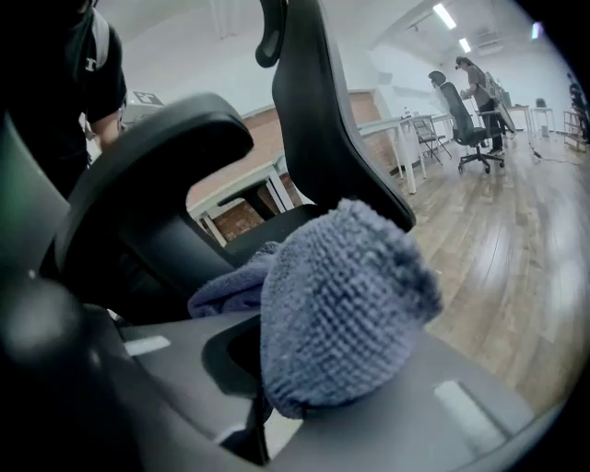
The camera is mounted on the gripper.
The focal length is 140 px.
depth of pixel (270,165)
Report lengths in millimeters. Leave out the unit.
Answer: 880
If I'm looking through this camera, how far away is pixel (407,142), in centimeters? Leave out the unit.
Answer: 162.3
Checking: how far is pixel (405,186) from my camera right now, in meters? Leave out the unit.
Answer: 1.383
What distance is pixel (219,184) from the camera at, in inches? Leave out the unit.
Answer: 53.6
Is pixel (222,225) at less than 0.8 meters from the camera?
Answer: No.
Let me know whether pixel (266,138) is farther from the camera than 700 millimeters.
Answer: Yes.
